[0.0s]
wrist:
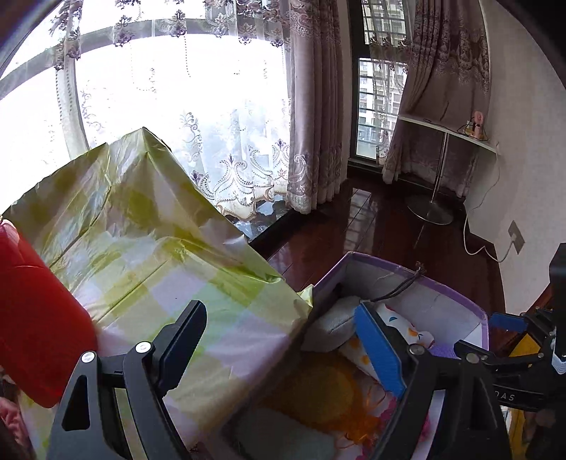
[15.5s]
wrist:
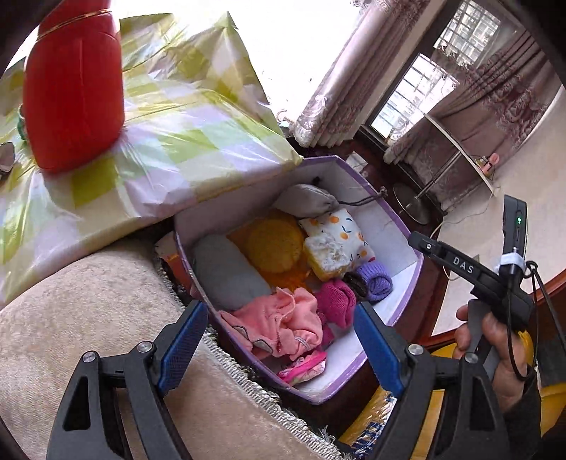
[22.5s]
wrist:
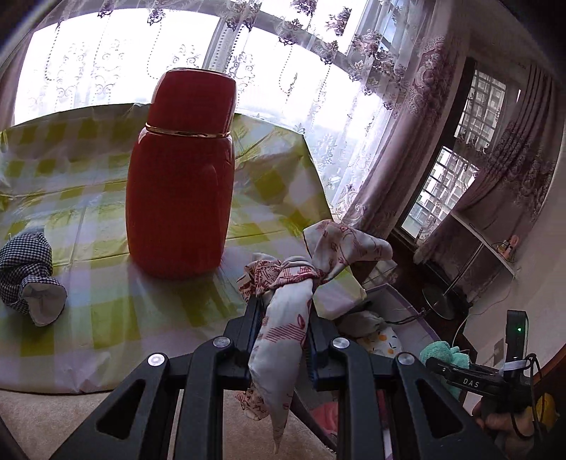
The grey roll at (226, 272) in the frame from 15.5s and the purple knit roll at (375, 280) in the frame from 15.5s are 22.7 centimeters apart.
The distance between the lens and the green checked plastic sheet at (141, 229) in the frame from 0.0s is 30.3 centimeters.
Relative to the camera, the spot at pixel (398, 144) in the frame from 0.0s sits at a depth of 138.2 centimeters.
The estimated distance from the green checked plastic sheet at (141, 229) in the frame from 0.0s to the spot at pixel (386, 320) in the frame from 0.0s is 39.8 centimeters.
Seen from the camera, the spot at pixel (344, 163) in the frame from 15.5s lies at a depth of 36.0 centimeters.
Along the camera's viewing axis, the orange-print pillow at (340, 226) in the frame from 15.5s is 35.5 centimeters out.
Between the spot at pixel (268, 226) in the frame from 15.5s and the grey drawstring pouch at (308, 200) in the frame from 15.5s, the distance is 7.1 centimeters.
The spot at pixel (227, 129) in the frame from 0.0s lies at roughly 80.5 centimeters from the camera.
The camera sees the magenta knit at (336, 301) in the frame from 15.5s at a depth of 27.6 centimeters.
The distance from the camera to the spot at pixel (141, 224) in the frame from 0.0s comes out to 30.3 centimeters.
